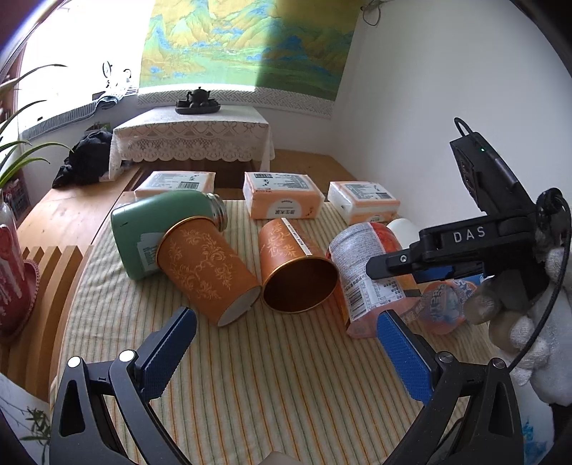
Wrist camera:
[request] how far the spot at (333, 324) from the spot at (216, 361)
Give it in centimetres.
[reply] 12.0 cm.
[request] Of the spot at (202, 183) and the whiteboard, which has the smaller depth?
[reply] I can't see the whiteboard here.
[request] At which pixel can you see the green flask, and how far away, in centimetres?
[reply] (161, 232), 17.3 cm
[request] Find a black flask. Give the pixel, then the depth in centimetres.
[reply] I don't see any black flask in this image.
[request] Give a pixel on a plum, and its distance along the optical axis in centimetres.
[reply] I can't spot any plum.
